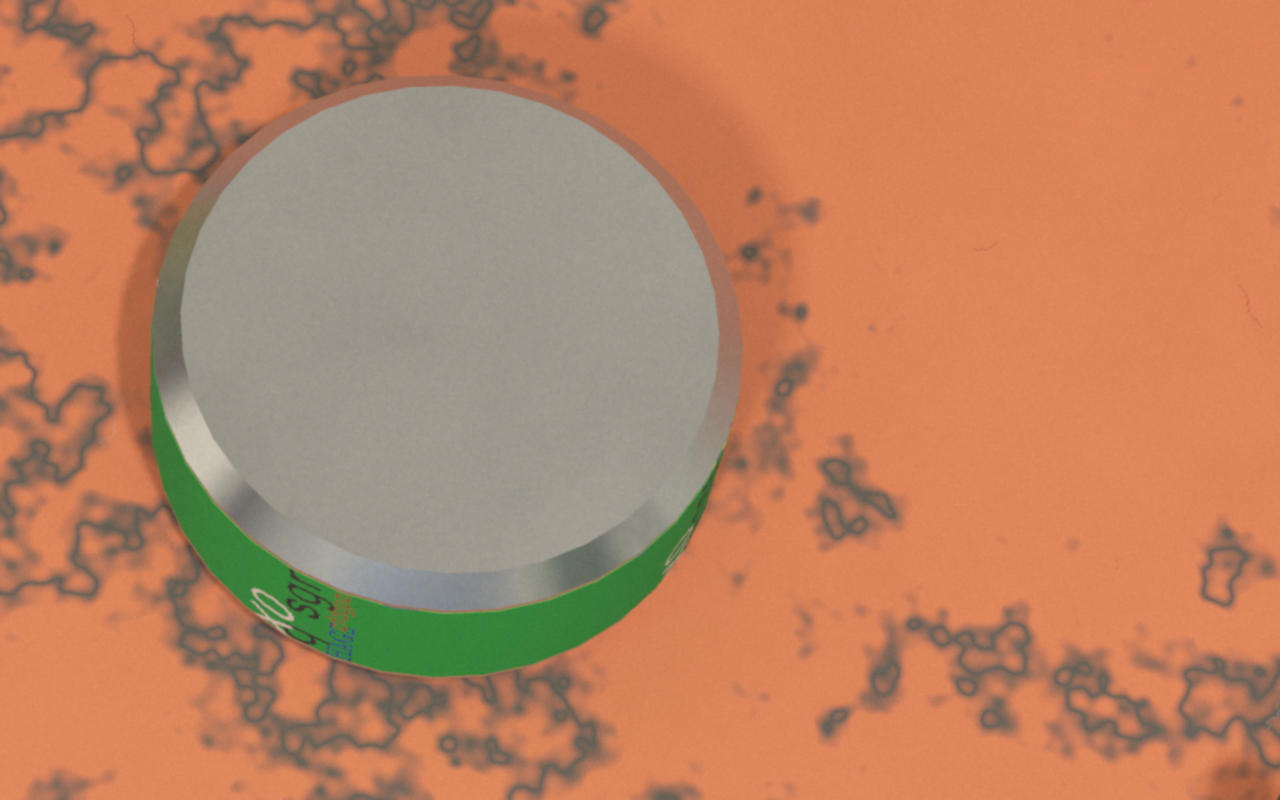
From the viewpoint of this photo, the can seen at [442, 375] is 23.5 inches away.
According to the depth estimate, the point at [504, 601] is 23.1 inches from the camera.
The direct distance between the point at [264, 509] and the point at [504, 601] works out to 1.4 inches.
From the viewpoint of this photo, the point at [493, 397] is 23.5 inches away.
